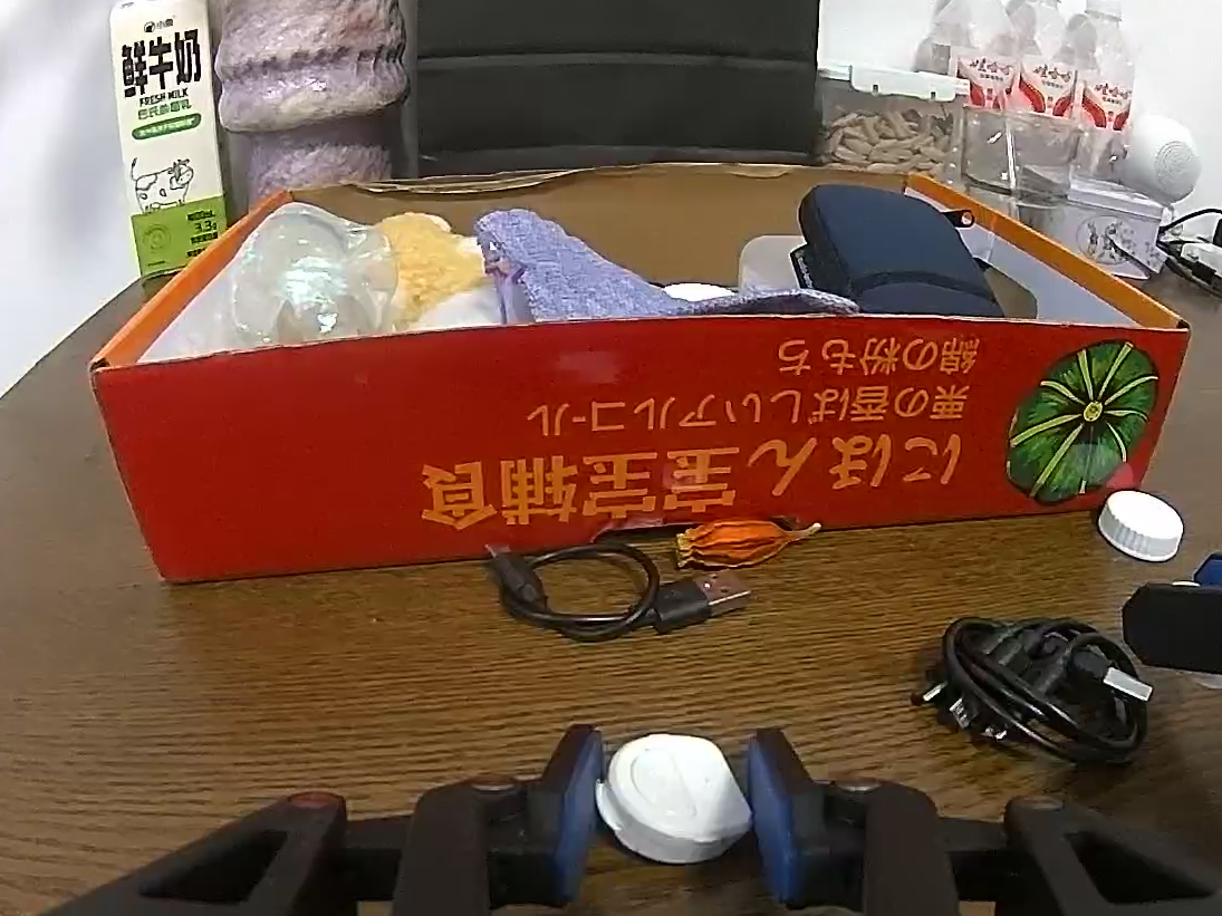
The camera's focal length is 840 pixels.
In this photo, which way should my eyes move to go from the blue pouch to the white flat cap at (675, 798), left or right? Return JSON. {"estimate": "left"}
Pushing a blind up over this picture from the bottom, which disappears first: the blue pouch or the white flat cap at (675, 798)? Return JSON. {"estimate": "the white flat cap"}
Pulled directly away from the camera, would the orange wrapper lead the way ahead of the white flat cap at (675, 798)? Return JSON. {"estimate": "yes"}
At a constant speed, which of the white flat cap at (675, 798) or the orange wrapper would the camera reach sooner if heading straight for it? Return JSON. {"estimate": "the white flat cap"}
